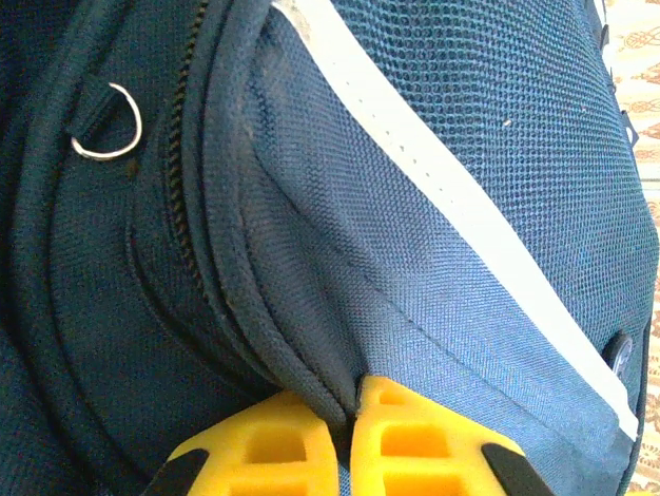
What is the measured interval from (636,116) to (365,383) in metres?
0.74

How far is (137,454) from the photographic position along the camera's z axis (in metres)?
0.12

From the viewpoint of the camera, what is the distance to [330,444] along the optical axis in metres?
0.07

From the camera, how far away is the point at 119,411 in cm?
12.1

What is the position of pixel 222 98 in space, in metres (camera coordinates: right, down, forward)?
(-0.022, -0.031, 0.085)

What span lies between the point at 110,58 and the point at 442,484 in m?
0.12

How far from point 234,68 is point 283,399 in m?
0.07

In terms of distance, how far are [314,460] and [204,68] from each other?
0.08 meters

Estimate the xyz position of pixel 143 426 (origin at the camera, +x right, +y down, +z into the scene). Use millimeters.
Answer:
(-55, 53, 121)

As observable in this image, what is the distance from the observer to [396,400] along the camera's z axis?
7.9 centimetres

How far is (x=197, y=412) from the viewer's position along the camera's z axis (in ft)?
0.39

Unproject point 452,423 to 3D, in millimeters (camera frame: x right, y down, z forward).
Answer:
(21, 30, 69)

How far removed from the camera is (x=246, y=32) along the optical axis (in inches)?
3.40

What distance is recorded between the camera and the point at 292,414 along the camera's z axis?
0.242 feet

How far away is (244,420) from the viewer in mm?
72

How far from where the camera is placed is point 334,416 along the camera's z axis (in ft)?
0.24

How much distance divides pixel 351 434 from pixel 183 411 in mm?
66
